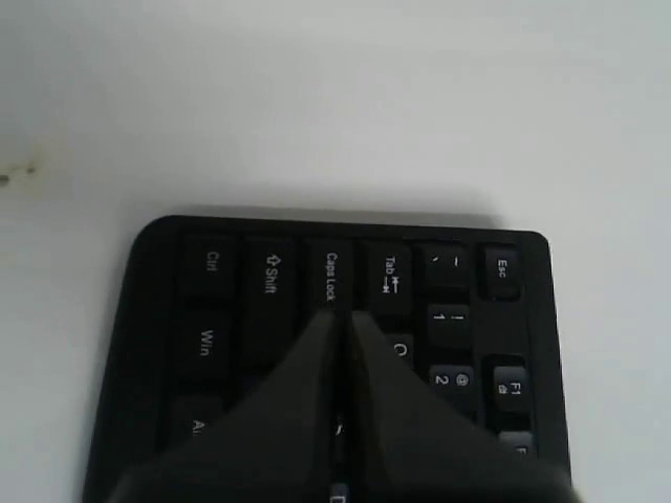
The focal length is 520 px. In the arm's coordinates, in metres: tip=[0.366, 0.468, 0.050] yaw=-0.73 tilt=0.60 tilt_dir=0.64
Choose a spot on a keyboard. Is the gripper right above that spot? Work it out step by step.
Keyboard: at (222, 292)
Going straight down, the gripper lands at: (313, 367)
Gap right in the picture ≈ -0.031 m
Gap up in the picture ≈ 0.022 m
Picture right, in the arm's axes = (cos(yaw), sin(yaw)) = (cos(-0.73), sin(-0.73)) = (0.745, -0.667)
Picture up, in the arm's axes = (-sin(yaw), cos(yaw)) = (0.667, 0.745)
Move = gap right × picture right + gap up × picture up = -0.031 × (0.745, -0.667) + 0.022 × (0.667, 0.745) = (-0.008, 0.037) m
New position = tip + move = (0.366, 0.468) + (-0.008, 0.037) = (0.358, 0.505) m
Length of the move = √((-0.008)² + 0.037²) = 0.038 m
Lined up (within 0.02 m)? 0.038 ≥ 0.02, so no
